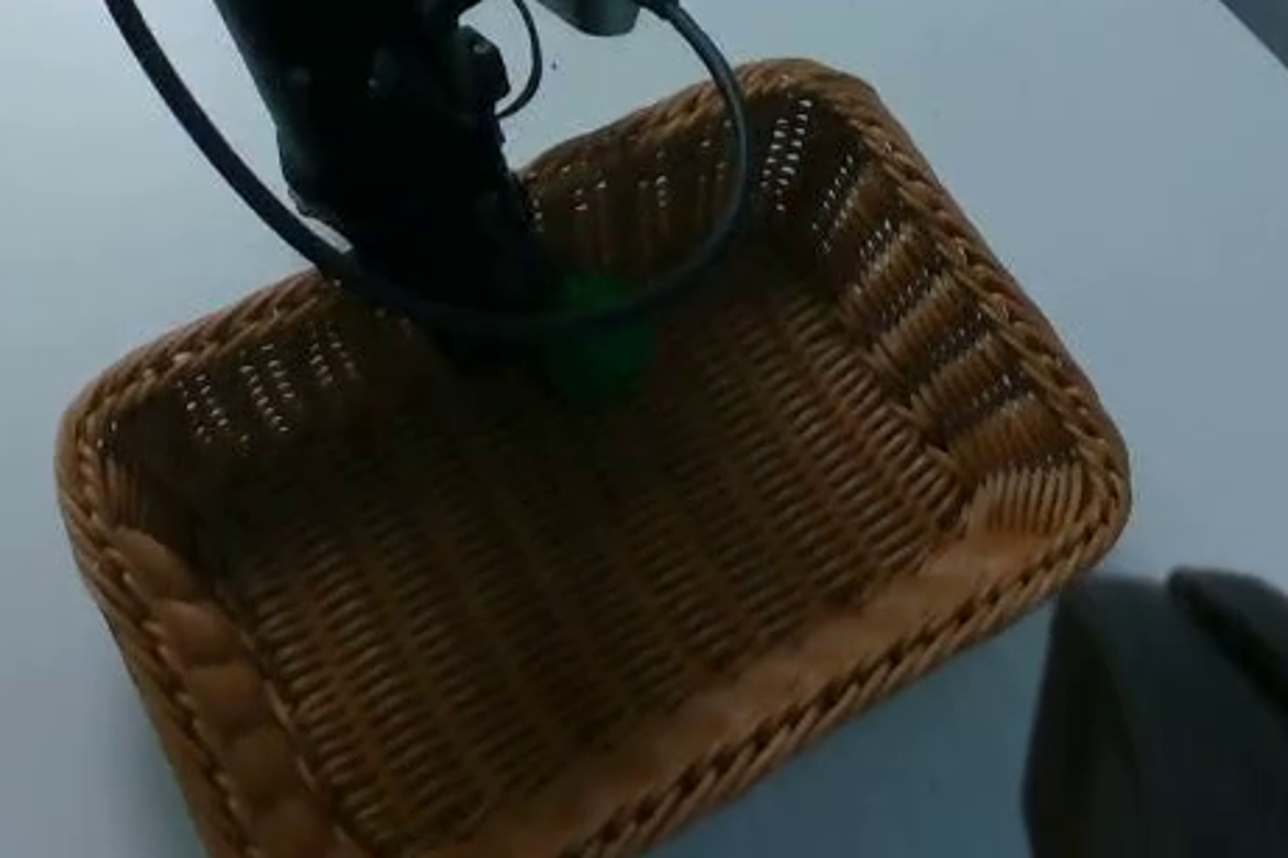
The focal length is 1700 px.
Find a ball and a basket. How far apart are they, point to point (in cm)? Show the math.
Ball: at (593, 345), depth ≈ 56.8 cm
Basket: at (191, 638), depth ≈ 49.8 cm
Gap in the image plane ≈ 14.5 cm
Depth gap = 56.8 − 49.8 = 7.0 cm
Distance = √(gap in the image plane² + depth gap²) = √(14.5² + 7.0²) = 16.1 cm
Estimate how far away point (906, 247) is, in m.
0.56
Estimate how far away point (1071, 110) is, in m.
0.66
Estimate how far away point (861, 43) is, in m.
0.66
